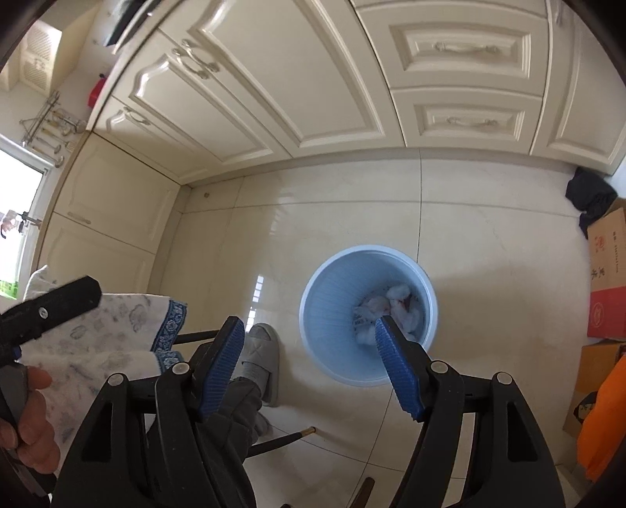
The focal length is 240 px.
Length of the straight line joining the surface at <167, 288> and the surface at <136, 309>?
a. 47 cm
b. 96 cm
Answer:
b. 96 cm
Find the distance between the surface at <502, 246> and the surface at <179, 263>.
a. 139 cm
b. 15 cm
c. 32 cm
d. 66 cm
Answer:
a. 139 cm
hey which is further back, the surface at <179, 263> or the surface at <389, 86>
a. the surface at <389, 86>
b. the surface at <179, 263>
Answer:
b. the surface at <179, 263>
Out of the surface at <218, 348> and the surface at <136, 309>, which one is the farther away?
a. the surface at <218, 348>
b. the surface at <136, 309>
Answer:
b. the surface at <136, 309>
Which one is closer to the lens, the surface at <146, 236> or the surface at <502, 246>, in this image?
a. the surface at <502, 246>
b. the surface at <146, 236>
Answer:
a. the surface at <502, 246>
